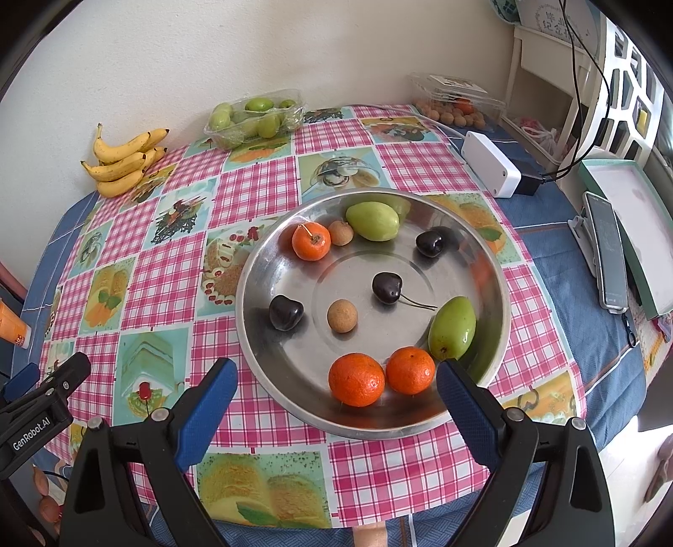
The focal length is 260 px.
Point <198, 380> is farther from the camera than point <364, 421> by 43mm.
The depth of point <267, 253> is 233mm.
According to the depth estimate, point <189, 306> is 242mm from the camera.
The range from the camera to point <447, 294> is 224mm.
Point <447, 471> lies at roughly 147mm from the camera.
